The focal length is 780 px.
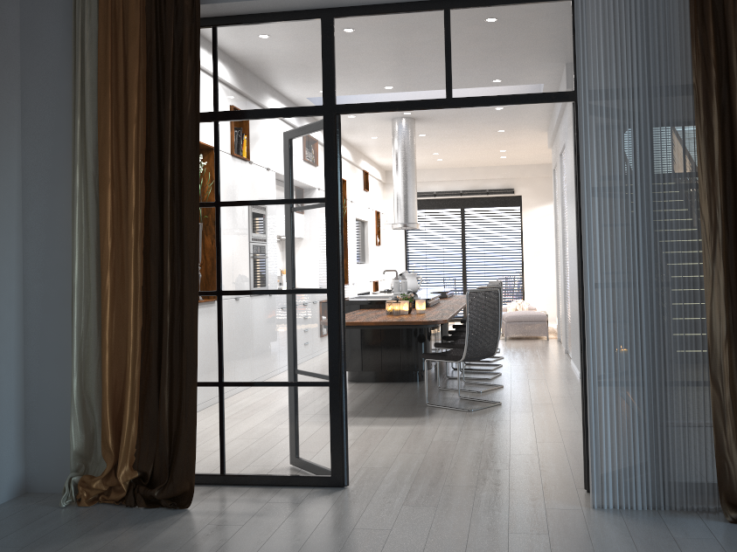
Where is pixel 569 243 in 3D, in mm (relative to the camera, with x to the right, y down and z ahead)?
(2385, -389, 9115)

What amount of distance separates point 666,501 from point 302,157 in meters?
2.62

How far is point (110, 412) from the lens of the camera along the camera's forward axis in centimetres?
423

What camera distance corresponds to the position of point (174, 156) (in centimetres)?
420

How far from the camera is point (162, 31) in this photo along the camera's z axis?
13.9ft

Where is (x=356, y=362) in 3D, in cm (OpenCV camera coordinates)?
(-13, 91, 820)

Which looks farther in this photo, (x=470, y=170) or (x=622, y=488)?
(x=470, y=170)

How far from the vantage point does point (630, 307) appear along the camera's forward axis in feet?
12.6

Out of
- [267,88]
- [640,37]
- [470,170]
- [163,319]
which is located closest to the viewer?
[640,37]

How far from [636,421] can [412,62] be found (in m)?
2.24

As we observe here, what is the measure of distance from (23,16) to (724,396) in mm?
4274

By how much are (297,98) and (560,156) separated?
6790mm

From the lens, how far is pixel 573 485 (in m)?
4.28

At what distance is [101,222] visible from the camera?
4266 mm

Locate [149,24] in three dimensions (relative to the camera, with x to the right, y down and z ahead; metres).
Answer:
(-1.20, -1.39, 4.25)

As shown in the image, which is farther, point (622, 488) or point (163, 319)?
point (163, 319)

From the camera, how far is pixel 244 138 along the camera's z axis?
446cm

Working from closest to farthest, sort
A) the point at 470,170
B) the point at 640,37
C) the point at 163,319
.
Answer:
1. the point at 640,37
2. the point at 163,319
3. the point at 470,170

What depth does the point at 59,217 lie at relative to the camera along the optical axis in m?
4.44

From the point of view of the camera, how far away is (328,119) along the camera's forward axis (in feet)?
14.3

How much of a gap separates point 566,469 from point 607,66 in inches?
91.8

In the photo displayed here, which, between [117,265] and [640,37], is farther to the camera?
[117,265]

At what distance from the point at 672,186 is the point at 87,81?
318 cm
